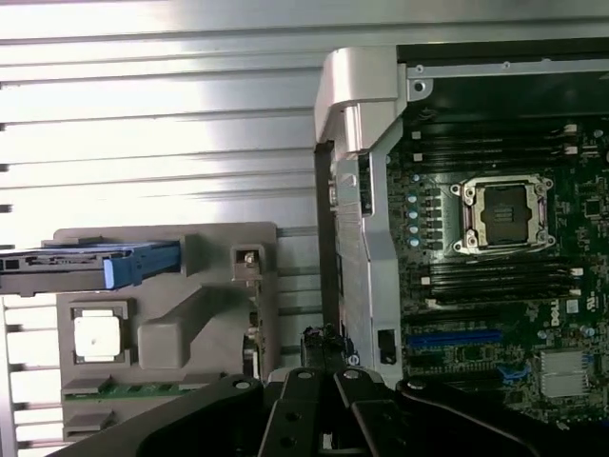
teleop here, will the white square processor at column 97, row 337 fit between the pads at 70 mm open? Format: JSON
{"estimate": true}
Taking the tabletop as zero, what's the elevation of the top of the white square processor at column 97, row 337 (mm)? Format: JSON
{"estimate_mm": 23}
